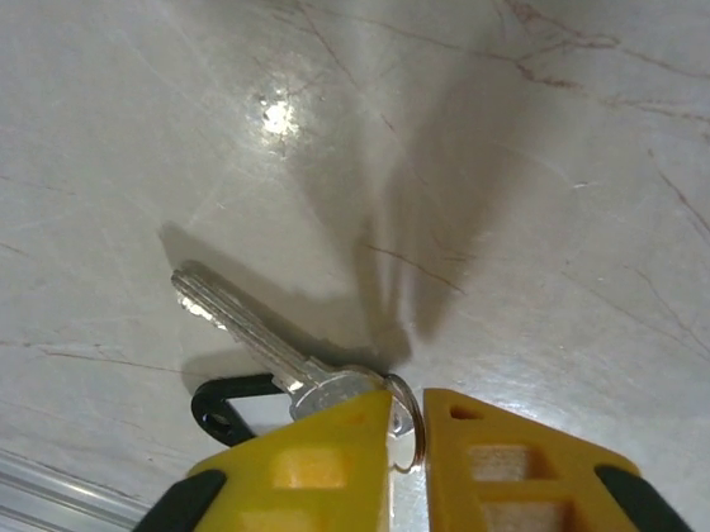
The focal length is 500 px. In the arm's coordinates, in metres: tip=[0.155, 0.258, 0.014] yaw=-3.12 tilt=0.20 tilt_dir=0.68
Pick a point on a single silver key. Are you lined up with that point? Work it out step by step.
Single silver key: at (241, 310)
Spot straight below the gripper: (412, 390)
Gap right in the picture: about -0.032 m
Gap up in the picture: about 0.018 m
Picture right, in the arm's axes = (cos(yaw), sin(yaw)) = (cos(-3.12), sin(-3.12)) = (-1.000, -0.022)
Picture up, in the arm's axes = (-sin(yaw), cos(yaw)) = (0.022, -1.000)
Move = gap right * picture right + gap up * picture up = -0.032 * (-1.000, -0.022) + 0.018 * (0.022, -1.000) = (0.032, -0.017) m
Goal = tip + move = (0.155, 0.258) + (0.032, -0.017) = (0.187, 0.241) m
Length of the move = sqrt(0.032^2 + (-0.017)^2) = 0.036 m
Lined up (within 0.02 m)? 0.036 >= 0.02, so no
